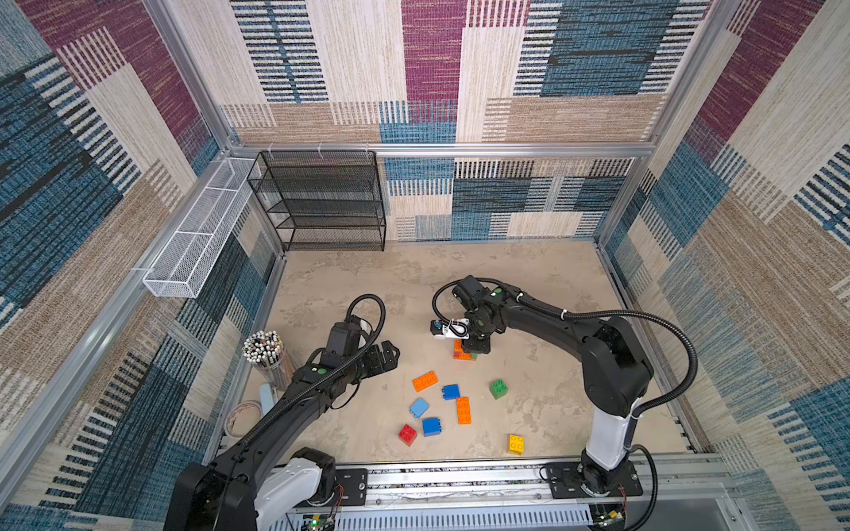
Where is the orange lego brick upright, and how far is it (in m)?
(463, 413), 0.850 m
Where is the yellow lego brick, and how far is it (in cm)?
(517, 445), 77.1 cm
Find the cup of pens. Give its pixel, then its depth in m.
(264, 349), 0.765 m
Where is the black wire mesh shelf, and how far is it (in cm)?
(315, 200), 111.9 cm
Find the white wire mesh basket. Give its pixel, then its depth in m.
(187, 258), 0.731 m
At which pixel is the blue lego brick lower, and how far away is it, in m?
(432, 426), 0.818 m
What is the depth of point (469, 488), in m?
0.753
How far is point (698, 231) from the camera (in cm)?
82.2
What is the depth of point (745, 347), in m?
0.708
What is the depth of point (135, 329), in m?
0.654
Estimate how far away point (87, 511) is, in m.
0.556
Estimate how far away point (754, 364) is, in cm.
68.8
